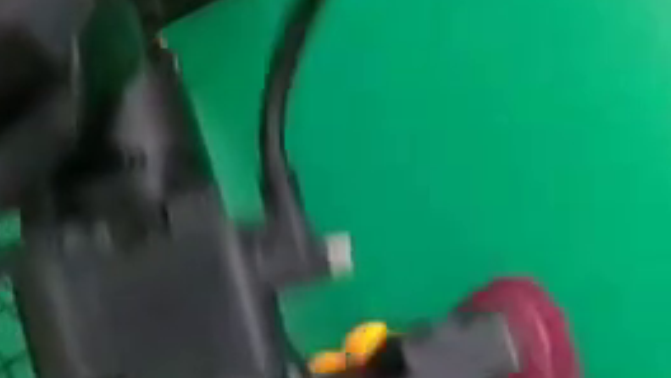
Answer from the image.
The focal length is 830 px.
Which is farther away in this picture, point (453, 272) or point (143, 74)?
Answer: point (453, 272)
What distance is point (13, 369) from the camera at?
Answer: around 533 mm
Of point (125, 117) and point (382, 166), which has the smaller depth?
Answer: point (125, 117)
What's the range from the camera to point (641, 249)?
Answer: around 475 mm
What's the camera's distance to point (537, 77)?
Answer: around 573 mm
